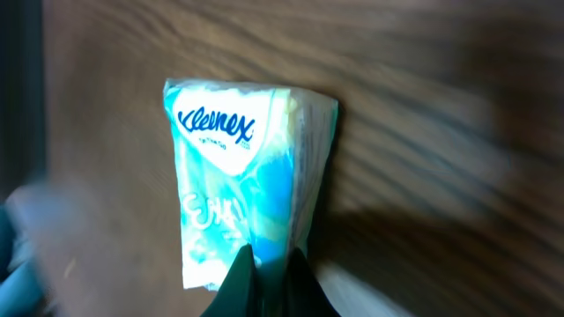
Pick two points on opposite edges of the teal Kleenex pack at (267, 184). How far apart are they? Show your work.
True size ~ 4.8 cm
Edge pixels: (178, 184), (319, 184)
Apparent size = 319 - 178 = 141 px
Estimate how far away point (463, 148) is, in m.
0.07
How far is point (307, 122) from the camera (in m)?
0.07
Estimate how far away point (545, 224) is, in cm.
6.4
